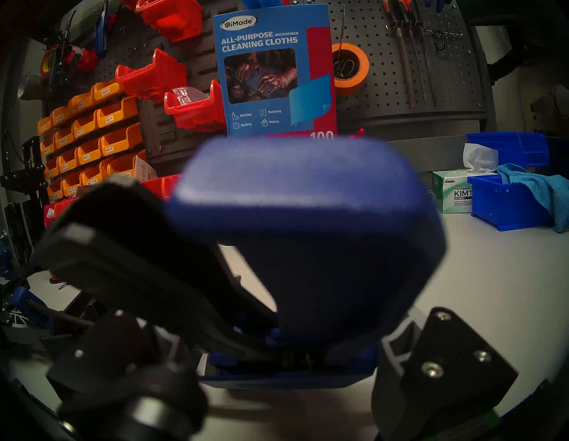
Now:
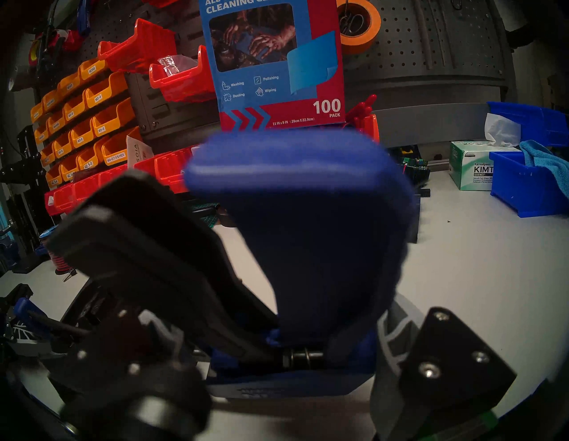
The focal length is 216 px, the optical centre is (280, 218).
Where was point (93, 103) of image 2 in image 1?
[104, 123]
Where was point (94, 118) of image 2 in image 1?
[103, 138]
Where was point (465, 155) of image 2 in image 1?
[445, 181]
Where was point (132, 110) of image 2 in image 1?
[141, 135]
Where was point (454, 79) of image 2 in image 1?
[435, 115]
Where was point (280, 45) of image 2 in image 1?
[284, 84]
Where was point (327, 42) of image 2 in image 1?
[323, 83]
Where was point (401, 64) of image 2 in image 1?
[386, 104]
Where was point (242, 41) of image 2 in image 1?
[252, 78]
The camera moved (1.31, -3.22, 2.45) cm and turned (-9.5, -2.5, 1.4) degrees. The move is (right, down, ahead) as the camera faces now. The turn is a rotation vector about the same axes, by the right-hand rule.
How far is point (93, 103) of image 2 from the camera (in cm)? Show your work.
Same point in image 1: (104, 123)
Lens distortion: too large to triangulate
Depth: about 43.2 cm
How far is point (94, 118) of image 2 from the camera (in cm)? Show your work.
Same point in image 1: (103, 138)
Lens distortion: too large to triangulate
Depth: about 45.5 cm
